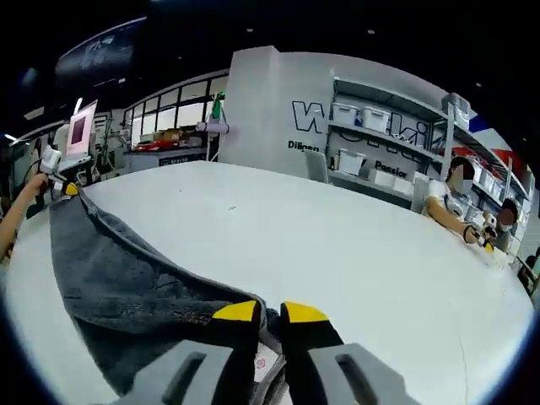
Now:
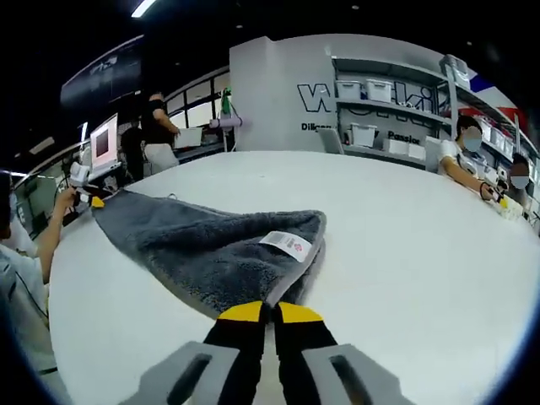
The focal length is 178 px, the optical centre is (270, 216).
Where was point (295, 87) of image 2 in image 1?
[290, 103]
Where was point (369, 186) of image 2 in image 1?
[356, 236]
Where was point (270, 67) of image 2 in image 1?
[269, 78]
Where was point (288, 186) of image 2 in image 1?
[260, 227]
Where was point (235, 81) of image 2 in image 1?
[232, 86]
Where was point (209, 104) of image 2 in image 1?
[201, 105]
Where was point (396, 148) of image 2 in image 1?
[381, 180]
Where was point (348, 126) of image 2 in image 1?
[336, 151]
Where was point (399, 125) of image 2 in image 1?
[388, 156]
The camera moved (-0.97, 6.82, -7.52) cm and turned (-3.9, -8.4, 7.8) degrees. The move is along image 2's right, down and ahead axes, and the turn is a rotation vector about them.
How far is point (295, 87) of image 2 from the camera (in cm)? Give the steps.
Same point in image 1: (290, 103)
Lens distortion: too large to triangulate
Depth ≈ 210.5 cm
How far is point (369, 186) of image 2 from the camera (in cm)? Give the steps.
Same point in image 1: (356, 236)
Lens distortion: too large to triangulate
Depth ≈ 41.0 cm
